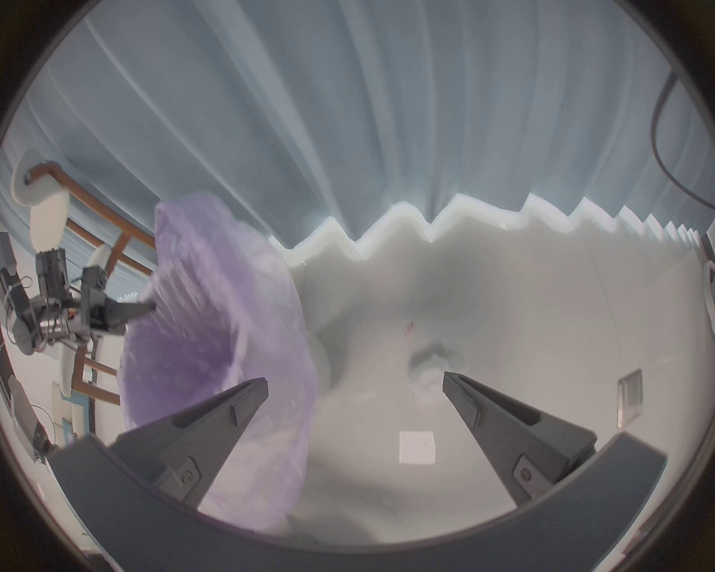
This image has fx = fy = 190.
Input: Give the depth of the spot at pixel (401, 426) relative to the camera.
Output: 30.9 centimetres
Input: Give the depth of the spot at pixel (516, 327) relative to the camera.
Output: 30.3 centimetres
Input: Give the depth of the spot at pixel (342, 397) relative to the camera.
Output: 37.0 centimetres
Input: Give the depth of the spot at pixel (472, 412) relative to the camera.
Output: 6.5 centimetres
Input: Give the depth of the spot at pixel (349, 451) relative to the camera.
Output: 31.4 centimetres
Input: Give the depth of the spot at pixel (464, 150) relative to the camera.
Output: 28.5 centimetres
